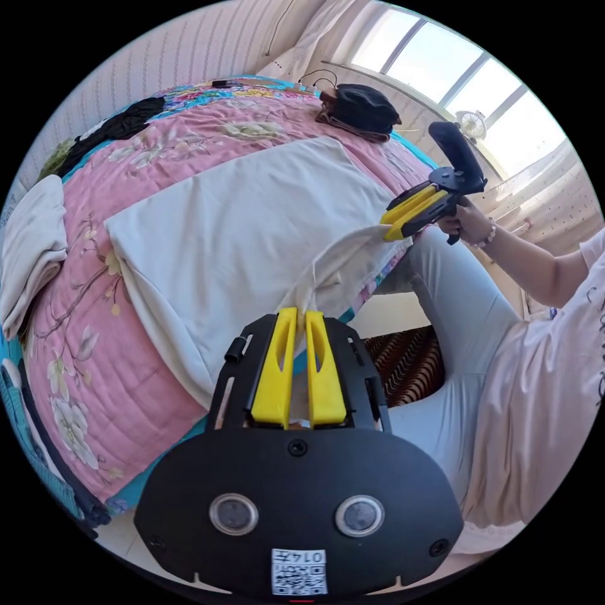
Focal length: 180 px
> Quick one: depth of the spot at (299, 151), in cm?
Somewhere near 30.5 cm.
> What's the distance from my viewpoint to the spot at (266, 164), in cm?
Close to 27.4 cm.
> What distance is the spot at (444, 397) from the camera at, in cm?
The depth is 23.2 cm.
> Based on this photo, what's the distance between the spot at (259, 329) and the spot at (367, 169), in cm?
That's roughly 51.3 cm.
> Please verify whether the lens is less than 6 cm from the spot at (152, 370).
no
